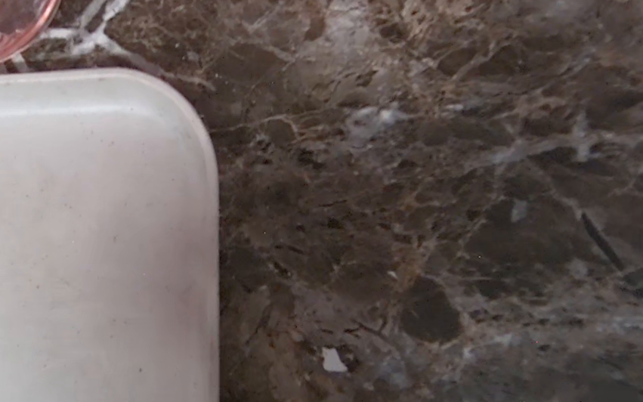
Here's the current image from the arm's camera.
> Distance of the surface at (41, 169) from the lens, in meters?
Roughly 0.152m.
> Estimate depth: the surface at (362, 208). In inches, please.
Roughly 6.5in.
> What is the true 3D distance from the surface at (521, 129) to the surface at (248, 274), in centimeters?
Roughly 9.0cm.
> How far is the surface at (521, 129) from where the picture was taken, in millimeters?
Roughly 174mm.
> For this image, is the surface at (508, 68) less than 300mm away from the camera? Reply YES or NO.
YES.
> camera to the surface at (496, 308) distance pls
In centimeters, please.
Roughly 16.5cm.
